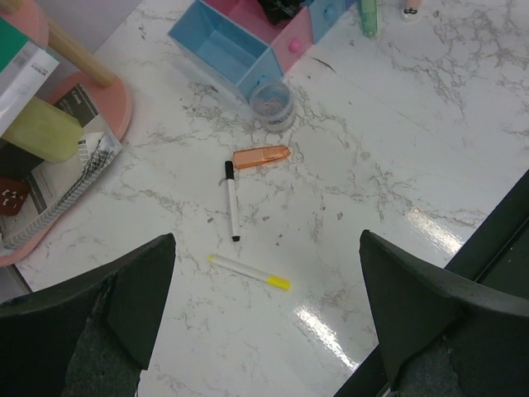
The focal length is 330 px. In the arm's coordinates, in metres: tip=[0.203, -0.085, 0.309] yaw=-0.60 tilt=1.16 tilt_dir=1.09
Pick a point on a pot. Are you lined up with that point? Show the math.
Pot: at (272, 101)
Where the gripper would land if lowered vertically: (327, 270)
Offset right in the image ~ -0.063 m
Offset up in the image ~ 0.238 m
Image right, in the arm's axes = (cos(yaw), sin(yaw)) = (cos(-0.60), sin(-0.60)) = (0.825, -0.565)
Image up, in the arm's axes = (-sin(yaw), cos(yaw)) = (0.565, 0.825)
Move = offset right * image right + offset up * image up = -0.063 * (0.825, -0.565) + 0.238 * (0.565, 0.825) = (0.082, 0.232) m
Goal = tip + move = (0.203, -0.085) + (0.082, 0.232) = (0.285, 0.147) m
Distance to move = sqrt(0.082**2 + 0.232**2) = 0.246 m
Lined up (within 0.02 m)? 0.246 >= 0.02, so no
